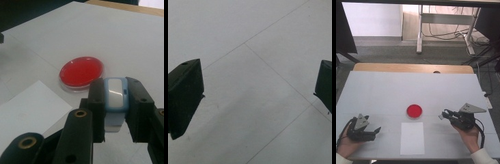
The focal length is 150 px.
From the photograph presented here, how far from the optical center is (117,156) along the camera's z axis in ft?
0.52

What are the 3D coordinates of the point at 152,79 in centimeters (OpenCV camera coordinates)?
(11.2, -0.5, 22.3)

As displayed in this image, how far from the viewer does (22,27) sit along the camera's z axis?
516mm

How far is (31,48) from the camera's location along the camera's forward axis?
397 millimetres

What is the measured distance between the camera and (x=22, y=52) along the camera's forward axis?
1.287 feet

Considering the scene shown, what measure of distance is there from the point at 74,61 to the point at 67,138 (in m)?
0.23

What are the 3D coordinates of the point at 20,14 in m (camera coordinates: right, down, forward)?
(-0.449, -0.496, 1.153)

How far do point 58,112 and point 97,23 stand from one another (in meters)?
0.30

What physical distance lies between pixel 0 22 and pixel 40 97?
43.30 inches

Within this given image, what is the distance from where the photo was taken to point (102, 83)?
95 millimetres

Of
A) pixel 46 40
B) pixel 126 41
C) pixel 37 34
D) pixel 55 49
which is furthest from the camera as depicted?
pixel 37 34

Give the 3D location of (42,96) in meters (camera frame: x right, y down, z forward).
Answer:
(-0.064, 0.023, 0.258)

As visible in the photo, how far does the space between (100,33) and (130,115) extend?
0.33 metres

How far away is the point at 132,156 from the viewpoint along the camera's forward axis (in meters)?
0.15

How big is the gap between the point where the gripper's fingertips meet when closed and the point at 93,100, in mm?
39

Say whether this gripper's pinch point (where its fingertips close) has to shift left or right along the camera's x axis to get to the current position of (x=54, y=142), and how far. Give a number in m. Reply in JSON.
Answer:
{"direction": "left", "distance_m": 0.035}

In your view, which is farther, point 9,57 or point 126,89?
point 9,57

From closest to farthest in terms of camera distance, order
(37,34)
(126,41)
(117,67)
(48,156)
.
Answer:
(48,156) → (117,67) → (126,41) → (37,34)

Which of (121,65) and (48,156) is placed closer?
(48,156)

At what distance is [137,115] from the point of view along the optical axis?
7.2 cm

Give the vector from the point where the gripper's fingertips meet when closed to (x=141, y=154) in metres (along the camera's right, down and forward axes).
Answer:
(0.041, 0.071, 0.042)

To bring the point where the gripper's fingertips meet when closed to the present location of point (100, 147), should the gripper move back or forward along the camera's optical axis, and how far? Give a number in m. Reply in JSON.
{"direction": "forward", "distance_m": 0.061}

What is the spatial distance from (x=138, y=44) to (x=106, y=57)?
77mm

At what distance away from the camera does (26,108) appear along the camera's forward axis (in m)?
0.25

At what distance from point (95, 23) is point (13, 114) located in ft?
1.04

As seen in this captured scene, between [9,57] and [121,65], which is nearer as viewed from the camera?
[121,65]

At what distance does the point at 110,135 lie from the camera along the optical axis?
177 millimetres
